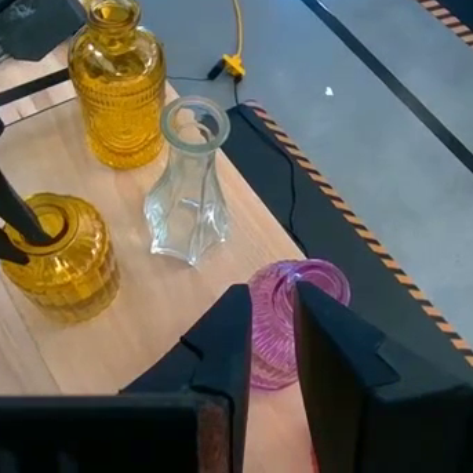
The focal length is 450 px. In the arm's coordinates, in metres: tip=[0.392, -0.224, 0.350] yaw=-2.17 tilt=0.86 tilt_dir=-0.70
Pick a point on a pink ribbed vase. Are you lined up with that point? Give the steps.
Pink ribbed vase: at (272, 282)
Spot straight below the gripper: (196, 423)
Gap right in the image ≈ 0.022 m
Gap up in the image ≈ 0.045 m
Image right, in the arm's axes = (cos(yaw), sin(yaw)) = (cos(-2.17), sin(-2.17)) = (-0.564, -0.826)
Image up, in the arm's axes = (-sin(yaw), cos(yaw)) = (0.826, -0.564)
Move = gap right * image right + gap up * image up = 0.022 * (-0.564, -0.826) + 0.045 * (0.826, -0.564) = (0.025, -0.044) m
New position = tip + move = (0.392, -0.224) + (0.025, -0.044) = (0.417, -0.268) m
Distance to move = sqrt(0.025^2 + (-0.044)^2) = 0.051 m
Lined up (within 0.02 m)? 0.051 >= 0.02, so no
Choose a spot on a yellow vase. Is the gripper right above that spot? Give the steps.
Yellow vase: at (116, 53)
Spot straight below the gripper: (196, 423)
Gap right in the image ≈ -0.071 m
Gap up in the image ≈ 0.190 m
Image right, in the arm's axes = (cos(yaw), sin(yaw)) = (cos(-2.17), sin(-2.17)) = (-0.564, -0.826)
Image up, in the arm's axes = (-sin(yaw), cos(yaw)) = (0.826, -0.564)
Move = gap right * image right + gap up * image up = -0.071 * (-0.564, -0.826) + 0.190 * (0.826, -0.564) = (0.197, -0.049) m
New position = tip + move = (0.392, -0.224) + (0.197, -0.049) = (0.589, -0.273) m
Distance to move = sqrt(0.197^2 + (-0.049)^2) = 0.203 m
Lined up (within 0.02 m)? 0.203 >= 0.02, so no
